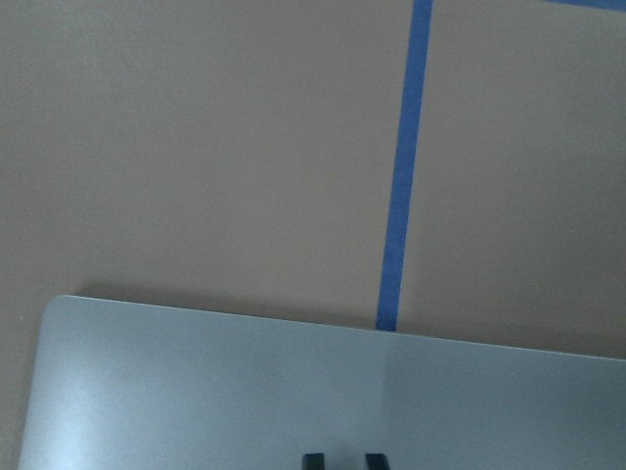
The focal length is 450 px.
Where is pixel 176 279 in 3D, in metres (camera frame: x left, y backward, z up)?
(0.065, -0.217, -0.020)

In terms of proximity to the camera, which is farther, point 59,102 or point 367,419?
point 59,102

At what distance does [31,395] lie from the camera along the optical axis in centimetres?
20.3

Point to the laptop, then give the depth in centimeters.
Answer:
(245,382), 20.4 centimeters

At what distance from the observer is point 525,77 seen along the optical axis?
0.228 m

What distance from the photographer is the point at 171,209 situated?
220mm

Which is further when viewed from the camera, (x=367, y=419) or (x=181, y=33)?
(x=181, y=33)

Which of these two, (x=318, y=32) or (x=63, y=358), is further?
(x=318, y=32)

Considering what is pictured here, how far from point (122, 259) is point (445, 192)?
15.9 centimetres

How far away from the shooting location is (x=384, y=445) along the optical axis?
0.202m

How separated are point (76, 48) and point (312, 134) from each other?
0.125 meters

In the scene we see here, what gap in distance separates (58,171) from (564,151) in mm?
248

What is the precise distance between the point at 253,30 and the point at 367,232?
11.6 centimetres

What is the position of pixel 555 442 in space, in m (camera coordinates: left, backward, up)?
(-0.108, -0.203, -0.091)

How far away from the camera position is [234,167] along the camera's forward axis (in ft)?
0.728

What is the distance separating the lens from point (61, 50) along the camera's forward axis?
8.89 inches

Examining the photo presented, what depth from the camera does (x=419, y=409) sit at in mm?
204

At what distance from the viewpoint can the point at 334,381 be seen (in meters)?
0.205
